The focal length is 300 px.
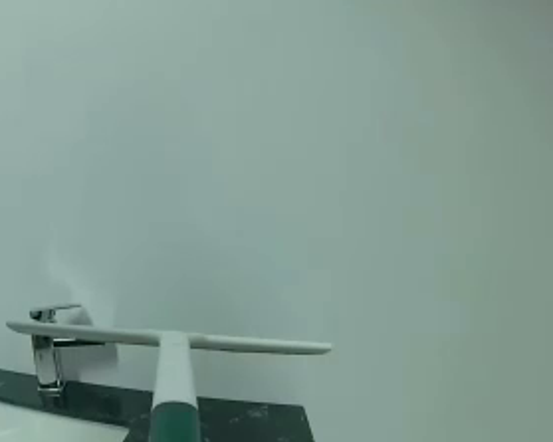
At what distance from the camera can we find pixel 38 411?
330 millimetres

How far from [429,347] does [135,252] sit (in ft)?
1.801

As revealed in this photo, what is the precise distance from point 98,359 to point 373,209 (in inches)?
22.37

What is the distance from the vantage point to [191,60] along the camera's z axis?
0.523 metres

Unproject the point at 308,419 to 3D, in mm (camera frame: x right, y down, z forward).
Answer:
(71, 314, 434)

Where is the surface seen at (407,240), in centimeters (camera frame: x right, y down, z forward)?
(21.8, 2.4, 52.5)

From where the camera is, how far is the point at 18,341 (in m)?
0.441

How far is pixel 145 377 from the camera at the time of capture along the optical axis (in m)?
0.466

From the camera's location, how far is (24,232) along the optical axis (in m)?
0.466

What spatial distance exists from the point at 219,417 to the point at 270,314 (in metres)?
0.194

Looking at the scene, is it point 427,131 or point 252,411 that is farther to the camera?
point 427,131

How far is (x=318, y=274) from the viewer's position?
50.8 centimetres

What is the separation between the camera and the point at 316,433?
481 mm

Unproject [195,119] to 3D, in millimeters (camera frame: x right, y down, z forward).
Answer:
(-127, -174, 513)

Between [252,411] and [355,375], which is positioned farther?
[355,375]

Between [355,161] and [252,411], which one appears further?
[355,161]

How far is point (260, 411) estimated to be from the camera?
0.443 meters

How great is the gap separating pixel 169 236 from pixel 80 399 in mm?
342

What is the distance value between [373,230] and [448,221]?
140 mm

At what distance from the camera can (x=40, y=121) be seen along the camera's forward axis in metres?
0.488

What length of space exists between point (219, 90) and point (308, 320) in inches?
16.18
